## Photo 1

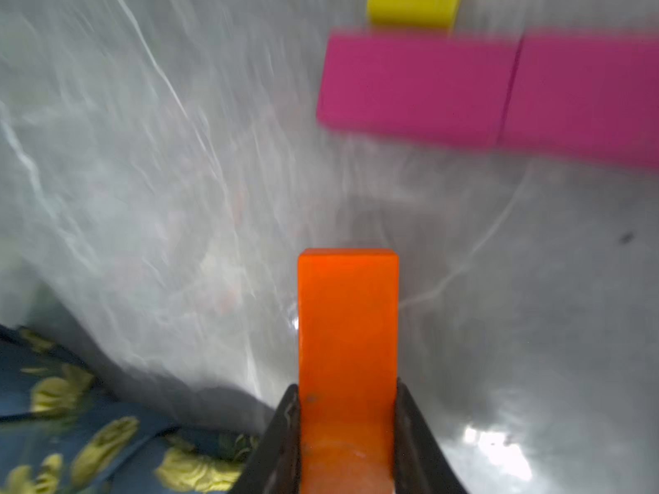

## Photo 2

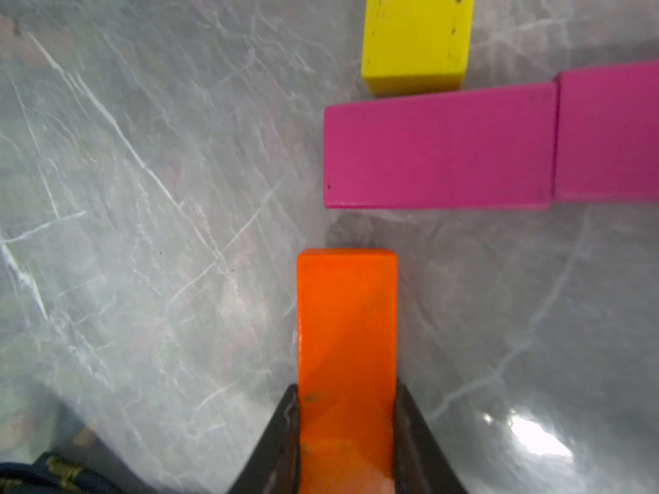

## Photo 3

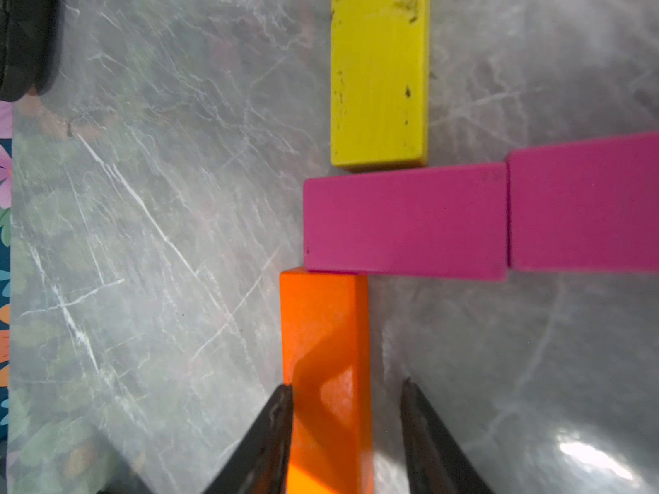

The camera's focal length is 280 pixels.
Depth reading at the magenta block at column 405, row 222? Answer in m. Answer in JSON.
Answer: {"result_m": 0.069}
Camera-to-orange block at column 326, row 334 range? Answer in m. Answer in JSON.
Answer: {"result_m": 0.082}
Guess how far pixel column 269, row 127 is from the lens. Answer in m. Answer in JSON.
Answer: {"result_m": 0.100}
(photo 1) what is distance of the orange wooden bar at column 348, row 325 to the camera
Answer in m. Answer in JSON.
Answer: {"result_m": 0.077}
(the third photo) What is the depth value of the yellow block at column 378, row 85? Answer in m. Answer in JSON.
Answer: {"result_m": 0.073}
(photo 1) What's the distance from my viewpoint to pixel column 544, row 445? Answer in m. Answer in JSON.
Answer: {"result_m": 0.095}
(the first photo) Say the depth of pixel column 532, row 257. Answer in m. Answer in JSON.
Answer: {"result_m": 0.093}
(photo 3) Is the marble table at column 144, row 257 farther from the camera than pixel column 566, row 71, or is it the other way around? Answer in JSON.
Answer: {"result": "marble table at column 144, row 257"}
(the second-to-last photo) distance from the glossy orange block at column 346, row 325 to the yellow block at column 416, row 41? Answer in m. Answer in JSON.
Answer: {"result_m": 0.072}
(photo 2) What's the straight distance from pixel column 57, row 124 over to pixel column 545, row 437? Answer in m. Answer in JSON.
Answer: {"result_m": 0.215}
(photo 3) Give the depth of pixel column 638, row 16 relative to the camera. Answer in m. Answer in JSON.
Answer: {"result_m": 0.060}
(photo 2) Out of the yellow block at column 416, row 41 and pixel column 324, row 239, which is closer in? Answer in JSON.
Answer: {"result": "yellow block at column 416, row 41"}
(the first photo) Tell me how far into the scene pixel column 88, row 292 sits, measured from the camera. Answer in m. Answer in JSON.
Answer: {"result_m": 0.151}
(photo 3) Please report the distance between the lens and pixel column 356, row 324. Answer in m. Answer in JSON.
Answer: {"result_m": 0.079}
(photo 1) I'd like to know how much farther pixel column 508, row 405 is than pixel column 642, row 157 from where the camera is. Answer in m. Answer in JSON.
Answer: {"result_m": 0.024}
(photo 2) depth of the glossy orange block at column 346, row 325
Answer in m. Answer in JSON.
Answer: {"result_m": 0.079}
